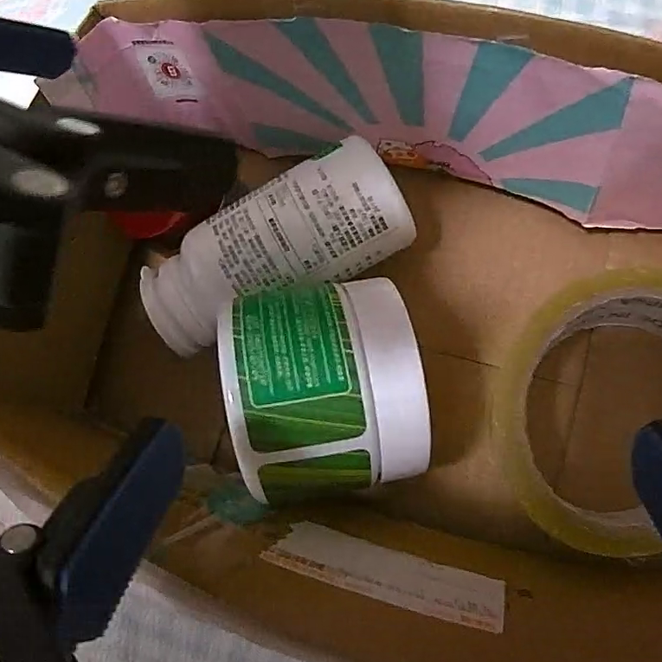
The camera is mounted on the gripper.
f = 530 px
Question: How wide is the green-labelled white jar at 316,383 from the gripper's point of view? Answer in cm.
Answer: approximately 5.4 centimeters

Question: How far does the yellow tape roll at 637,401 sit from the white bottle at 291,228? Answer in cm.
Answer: approximately 13.9 centimeters

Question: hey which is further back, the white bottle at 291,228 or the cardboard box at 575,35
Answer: the white bottle

